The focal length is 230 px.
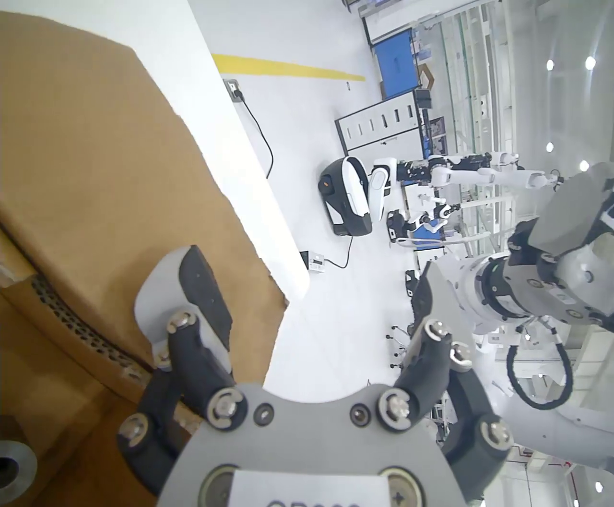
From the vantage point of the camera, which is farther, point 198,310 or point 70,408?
point 70,408

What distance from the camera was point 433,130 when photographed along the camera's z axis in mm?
5840

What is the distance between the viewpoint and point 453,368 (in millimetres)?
81

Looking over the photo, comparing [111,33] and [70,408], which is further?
[111,33]

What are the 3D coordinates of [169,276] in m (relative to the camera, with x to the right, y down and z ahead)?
(-0.054, 0.009, 0.085)

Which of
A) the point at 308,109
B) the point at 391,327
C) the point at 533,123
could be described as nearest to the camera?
the point at 308,109

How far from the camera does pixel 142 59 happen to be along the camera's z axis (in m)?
0.24

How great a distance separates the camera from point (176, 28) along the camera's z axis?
28.8 centimetres

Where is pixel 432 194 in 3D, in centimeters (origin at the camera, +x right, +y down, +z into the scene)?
(260.0, -128.1, 493.3)

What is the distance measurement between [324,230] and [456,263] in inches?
71.77

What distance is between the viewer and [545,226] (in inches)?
5.21

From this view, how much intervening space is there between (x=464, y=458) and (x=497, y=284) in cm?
20.6

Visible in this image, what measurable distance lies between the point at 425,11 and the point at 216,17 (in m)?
5.17

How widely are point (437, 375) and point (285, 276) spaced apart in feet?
1.30

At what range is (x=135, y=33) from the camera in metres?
0.24

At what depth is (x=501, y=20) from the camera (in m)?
4.09

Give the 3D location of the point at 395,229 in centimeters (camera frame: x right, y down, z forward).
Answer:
(165.6, -47.7, 457.6)

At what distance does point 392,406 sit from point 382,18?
655.6 cm

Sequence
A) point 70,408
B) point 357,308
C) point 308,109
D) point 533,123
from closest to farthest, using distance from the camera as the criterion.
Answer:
1. point 70,408
2. point 308,109
3. point 357,308
4. point 533,123

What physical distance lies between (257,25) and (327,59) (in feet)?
4.61

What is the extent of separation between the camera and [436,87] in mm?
5291

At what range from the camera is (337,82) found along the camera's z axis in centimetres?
281.3

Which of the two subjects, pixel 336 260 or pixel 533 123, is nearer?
pixel 336 260
